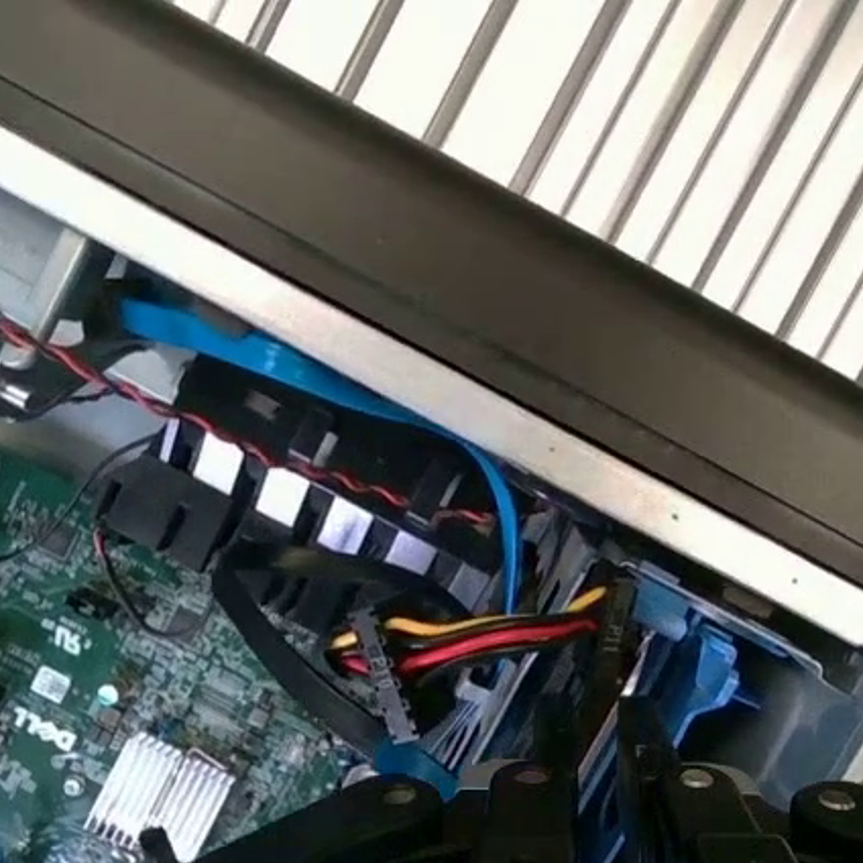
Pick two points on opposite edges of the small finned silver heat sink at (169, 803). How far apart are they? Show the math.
True span ≈ 4.4 cm
Edges: (111, 774), (213, 825)
Apparent span = √((213 - 111)² + (825 - 774)²) = 114 px
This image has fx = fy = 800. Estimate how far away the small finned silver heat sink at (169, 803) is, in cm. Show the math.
Depth = focal length × true span / apparent span = 800 × 4.4 / 114 = 30.9 cm
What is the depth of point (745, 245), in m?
0.330
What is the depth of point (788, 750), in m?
0.206
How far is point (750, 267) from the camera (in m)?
0.331
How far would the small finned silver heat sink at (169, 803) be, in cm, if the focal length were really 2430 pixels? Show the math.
Depth = focal length × true span / apparent span = 2430 × 4.4 / 114 = 93.8 cm
